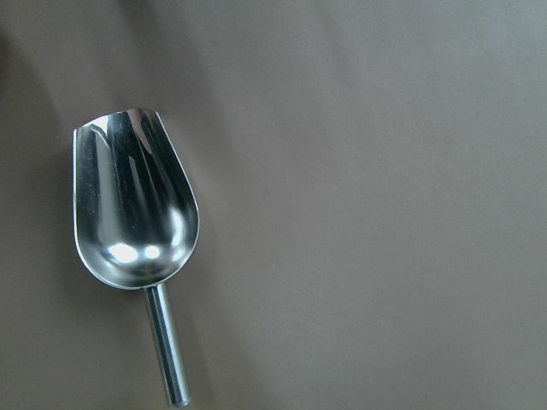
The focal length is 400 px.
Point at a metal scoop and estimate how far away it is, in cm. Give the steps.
Pixel: (132, 205)
Opposite edges: (80, 258), (188, 258)
Span in pixels = 188 - 80 = 108 px
Physical span ≈ 8.2 cm
Distance from the camera = focal length · physical span / span in pixels = 400 · 8.2 / 108 = 30.4 cm
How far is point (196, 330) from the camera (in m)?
0.356
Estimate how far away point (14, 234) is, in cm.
34.7
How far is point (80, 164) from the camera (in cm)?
31.9
